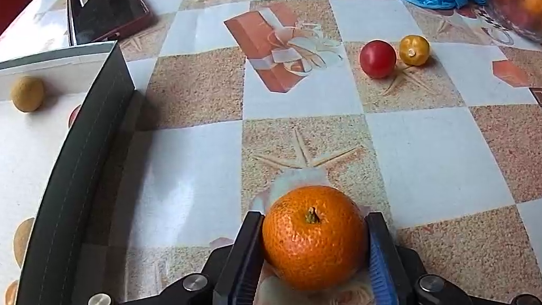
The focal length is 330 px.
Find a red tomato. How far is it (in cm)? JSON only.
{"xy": [378, 57], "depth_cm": 17.8}
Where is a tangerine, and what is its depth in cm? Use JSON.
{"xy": [313, 228], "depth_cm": 10.1}
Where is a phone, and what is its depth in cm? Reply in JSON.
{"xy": [105, 9], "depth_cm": 23.3}
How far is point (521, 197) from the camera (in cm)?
13.8
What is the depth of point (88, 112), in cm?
12.9
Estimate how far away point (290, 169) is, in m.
0.146
